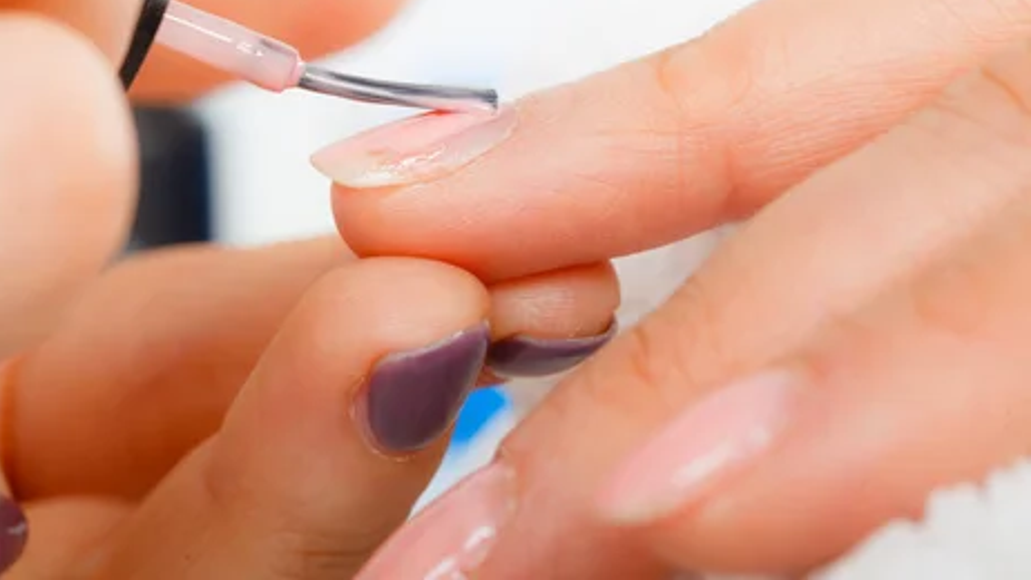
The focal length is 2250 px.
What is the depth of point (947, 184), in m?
0.154
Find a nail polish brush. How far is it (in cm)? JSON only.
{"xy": [255, 45], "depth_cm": 16.6}
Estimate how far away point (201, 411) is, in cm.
21.8
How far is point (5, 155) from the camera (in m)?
0.127
